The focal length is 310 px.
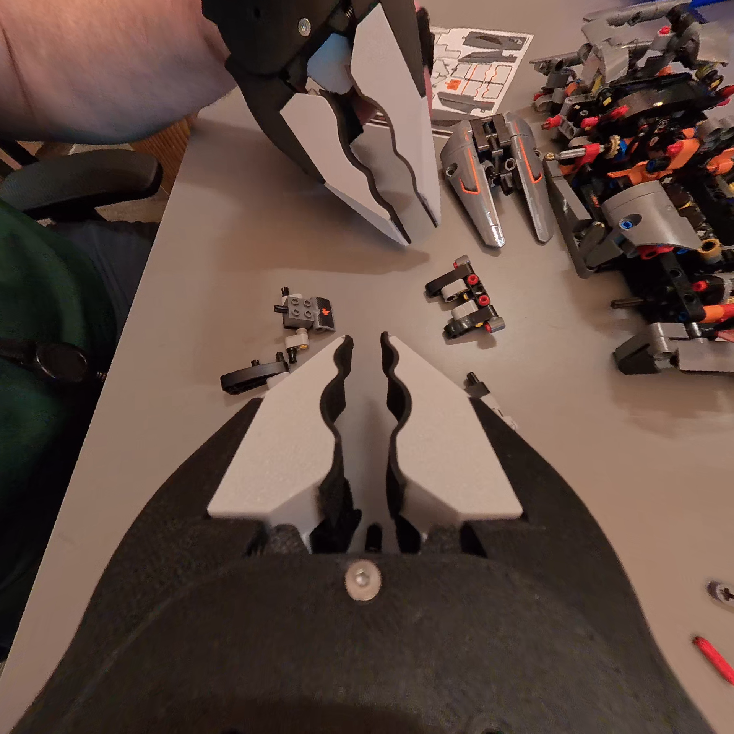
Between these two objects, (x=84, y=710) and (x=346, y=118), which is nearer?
(x=84, y=710)

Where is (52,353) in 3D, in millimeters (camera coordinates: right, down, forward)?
(-208, -9, 204)

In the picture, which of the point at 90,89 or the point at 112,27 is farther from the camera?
the point at 90,89

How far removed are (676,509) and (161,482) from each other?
27.0cm

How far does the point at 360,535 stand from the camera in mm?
159

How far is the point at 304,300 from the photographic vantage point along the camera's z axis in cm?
19.6

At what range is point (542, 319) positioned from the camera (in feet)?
0.627

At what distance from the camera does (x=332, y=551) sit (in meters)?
0.157

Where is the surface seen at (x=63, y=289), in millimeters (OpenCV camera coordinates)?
(-231, -59, 234)

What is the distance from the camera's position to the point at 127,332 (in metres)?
0.224

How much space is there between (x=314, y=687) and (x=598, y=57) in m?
0.325

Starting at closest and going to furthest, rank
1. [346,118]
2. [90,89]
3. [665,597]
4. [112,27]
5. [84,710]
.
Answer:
[84,710] → [665,597] → [346,118] → [112,27] → [90,89]

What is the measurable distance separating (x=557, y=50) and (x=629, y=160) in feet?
0.574

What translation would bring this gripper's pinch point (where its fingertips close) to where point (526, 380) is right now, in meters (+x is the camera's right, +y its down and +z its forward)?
(0.092, 0.023, 0.026)

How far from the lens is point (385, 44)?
14.8 centimetres

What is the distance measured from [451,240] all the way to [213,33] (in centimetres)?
21.3

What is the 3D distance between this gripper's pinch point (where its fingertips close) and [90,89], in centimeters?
31.7

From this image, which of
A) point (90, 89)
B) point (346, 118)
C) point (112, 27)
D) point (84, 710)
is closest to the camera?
point (84, 710)

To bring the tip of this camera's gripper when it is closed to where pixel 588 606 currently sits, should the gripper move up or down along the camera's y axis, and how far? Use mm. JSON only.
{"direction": "down", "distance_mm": 54}

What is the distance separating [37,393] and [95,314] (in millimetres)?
87

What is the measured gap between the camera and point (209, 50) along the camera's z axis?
219 millimetres

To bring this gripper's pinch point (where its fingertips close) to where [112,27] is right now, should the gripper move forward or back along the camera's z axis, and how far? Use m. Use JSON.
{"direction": "forward", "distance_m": 0.065}

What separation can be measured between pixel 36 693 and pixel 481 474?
0.790 feet

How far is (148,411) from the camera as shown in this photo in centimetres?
19.9

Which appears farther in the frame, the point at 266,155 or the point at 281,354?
the point at 266,155

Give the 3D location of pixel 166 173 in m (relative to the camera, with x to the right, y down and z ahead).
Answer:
(-0.403, -0.390, 0.621)

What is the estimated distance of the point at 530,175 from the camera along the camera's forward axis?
21.8cm
